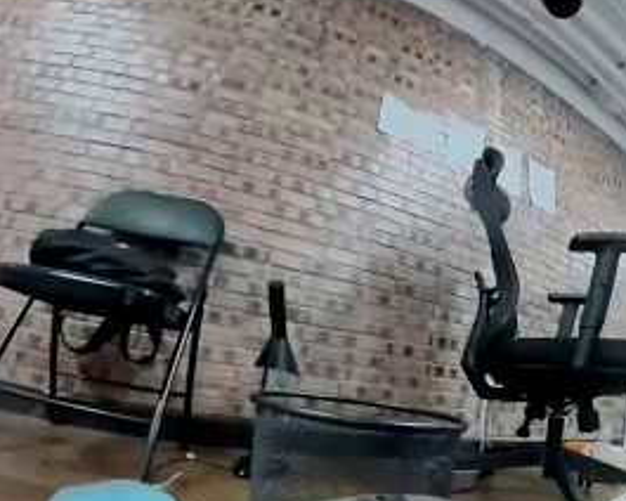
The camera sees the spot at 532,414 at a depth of 87 cm.
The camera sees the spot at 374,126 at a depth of 157 cm.
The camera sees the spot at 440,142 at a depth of 165 cm.
